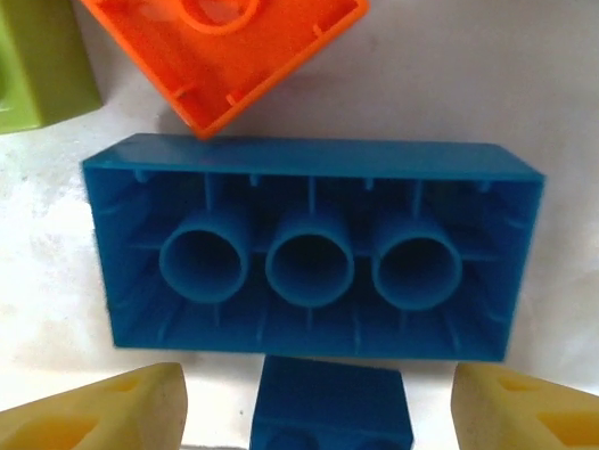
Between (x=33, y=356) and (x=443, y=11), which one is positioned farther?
(x=33, y=356)

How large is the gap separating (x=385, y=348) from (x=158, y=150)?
0.156 ft

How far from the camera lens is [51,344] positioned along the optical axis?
10.5 cm

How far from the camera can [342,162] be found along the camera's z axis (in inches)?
2.52

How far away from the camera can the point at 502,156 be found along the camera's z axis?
0.223ft

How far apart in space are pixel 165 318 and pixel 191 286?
0.011m

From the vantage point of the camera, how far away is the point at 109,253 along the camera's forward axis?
0.226ft

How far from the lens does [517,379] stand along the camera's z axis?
80 millimetres

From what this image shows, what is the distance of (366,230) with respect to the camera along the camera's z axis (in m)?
0.075

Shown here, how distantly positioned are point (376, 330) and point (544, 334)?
46 millimetres

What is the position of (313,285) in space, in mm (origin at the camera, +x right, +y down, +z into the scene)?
(2, 10, 71)

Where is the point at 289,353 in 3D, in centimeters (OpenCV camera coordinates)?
(-0.2, 2.1, 7.4)

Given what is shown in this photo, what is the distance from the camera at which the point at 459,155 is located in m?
0.068

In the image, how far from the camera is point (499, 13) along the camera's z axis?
72 millimetres

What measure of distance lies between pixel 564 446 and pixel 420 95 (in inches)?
2.28

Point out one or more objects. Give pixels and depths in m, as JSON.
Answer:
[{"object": "small blue brick", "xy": [330, 422], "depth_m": 0.086}, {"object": "upturned orange brick", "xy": [208, 17], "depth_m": 0.069}, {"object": "long blue brick", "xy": [311, 245], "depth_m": 0.077}]

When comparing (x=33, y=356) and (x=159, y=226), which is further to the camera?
(x=33, y=356)
